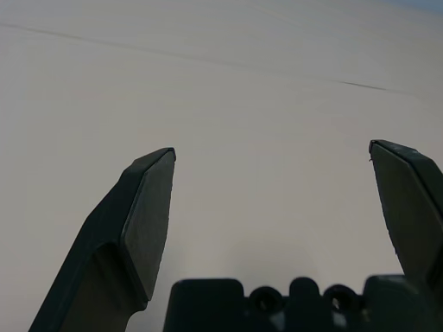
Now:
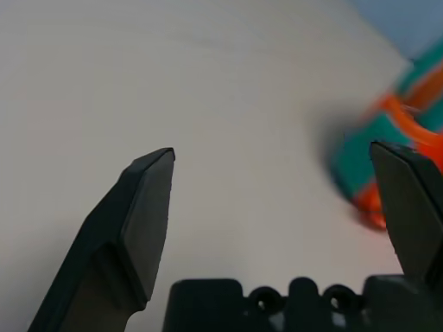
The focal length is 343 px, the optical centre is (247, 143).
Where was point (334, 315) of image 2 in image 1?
on the gripper
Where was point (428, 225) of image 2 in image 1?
on the gripper
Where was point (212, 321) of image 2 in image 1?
on the gripper
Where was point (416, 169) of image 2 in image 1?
on the gripper
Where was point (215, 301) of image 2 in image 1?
on the gripper
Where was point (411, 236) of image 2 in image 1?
on the gripper
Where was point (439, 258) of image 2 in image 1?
on the gripper
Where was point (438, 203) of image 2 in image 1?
on the gripper
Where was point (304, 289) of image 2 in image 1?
on the gripper
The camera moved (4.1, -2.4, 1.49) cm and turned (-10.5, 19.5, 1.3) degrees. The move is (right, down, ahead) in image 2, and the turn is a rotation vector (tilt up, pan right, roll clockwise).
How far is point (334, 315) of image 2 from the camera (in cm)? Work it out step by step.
Match in image 1: it moves with the camera, so can't triangulate
Depth by eye ≈ 5.8 cm
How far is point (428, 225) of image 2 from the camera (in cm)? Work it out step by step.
Match in image 1: it moves with the camera, so can't triangulate
Depth by eye ≈ 8.4 cm
